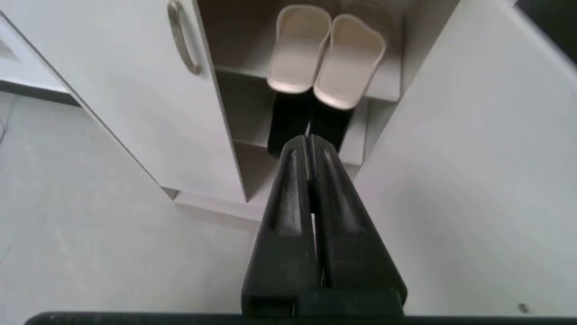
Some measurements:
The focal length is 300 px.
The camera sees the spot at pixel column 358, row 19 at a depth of 45.0 cm.
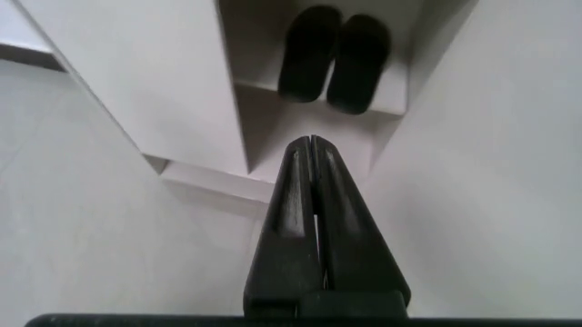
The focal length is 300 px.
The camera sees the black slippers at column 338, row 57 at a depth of 49.2 cm.
